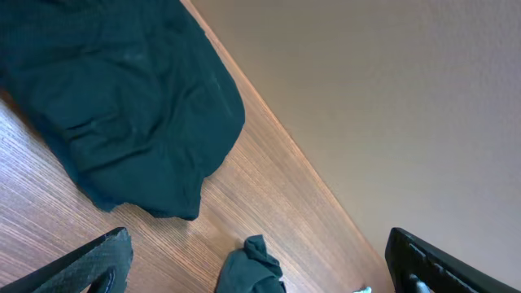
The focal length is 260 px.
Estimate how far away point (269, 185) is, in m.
0.58
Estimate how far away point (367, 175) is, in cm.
63.3
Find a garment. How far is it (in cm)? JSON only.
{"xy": [118, 82], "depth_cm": 29.6}
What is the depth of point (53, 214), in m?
0.32
